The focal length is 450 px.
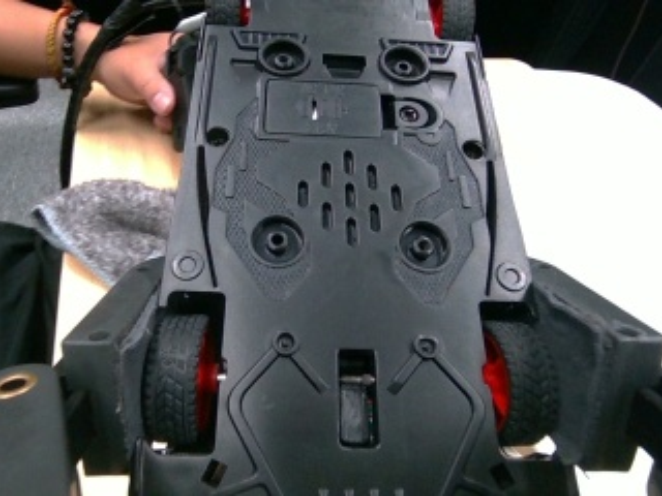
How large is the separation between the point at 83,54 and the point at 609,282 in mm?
476

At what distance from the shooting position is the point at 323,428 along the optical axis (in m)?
0.069

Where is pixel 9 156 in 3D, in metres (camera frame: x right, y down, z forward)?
(-0.933, -0.267, 1.229)

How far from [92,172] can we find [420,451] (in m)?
0.376

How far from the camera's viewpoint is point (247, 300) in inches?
2.98

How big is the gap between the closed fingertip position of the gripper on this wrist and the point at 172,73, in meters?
0.293

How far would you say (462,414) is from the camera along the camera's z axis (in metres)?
0.073

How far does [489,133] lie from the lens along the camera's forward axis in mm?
96

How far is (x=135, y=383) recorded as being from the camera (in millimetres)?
68

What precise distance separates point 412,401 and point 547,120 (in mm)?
580

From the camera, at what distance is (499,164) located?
93mm

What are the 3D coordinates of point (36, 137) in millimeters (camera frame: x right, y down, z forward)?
(-901, -339, 1302)

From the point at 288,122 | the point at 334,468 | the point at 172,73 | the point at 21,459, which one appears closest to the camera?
the point at 21,459

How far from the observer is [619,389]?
0.070 m

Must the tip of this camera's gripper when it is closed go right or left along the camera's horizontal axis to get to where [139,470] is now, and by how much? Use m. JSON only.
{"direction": "left", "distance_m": 0.029}

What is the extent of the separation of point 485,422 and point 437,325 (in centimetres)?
1.7

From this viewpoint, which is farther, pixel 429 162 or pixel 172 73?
pixel 172 73

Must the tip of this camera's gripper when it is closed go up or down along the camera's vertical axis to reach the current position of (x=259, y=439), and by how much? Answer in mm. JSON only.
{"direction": "down", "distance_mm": 23}

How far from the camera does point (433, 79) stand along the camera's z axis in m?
0.101

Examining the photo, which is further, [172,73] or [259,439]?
[172,73]

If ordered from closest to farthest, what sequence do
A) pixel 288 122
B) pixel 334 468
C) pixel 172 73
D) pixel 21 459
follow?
pixel 21 459 < pixel 334 468 < pixel 288 122 < pixel 172 73

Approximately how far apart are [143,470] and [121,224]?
27.9 cm

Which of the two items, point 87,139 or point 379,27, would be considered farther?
point 87,139

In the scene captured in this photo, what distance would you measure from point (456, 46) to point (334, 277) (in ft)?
0.217

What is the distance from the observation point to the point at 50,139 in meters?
1.309

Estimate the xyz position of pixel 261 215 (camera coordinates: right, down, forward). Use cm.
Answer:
(-1.3, -0.6, 8.2)

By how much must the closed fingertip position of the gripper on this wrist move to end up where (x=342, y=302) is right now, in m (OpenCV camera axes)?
(0.002, 0.003, -0.035)
